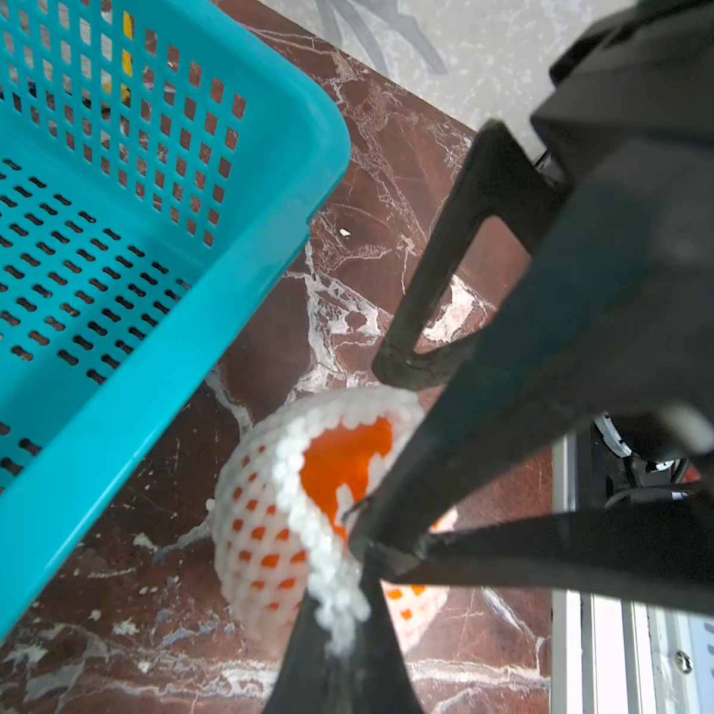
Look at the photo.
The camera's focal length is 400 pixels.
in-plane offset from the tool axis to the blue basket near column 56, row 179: 15.5 cm to the left; 7.0 cm up
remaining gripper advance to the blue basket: 17.0 cm
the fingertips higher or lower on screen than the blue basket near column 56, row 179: lower
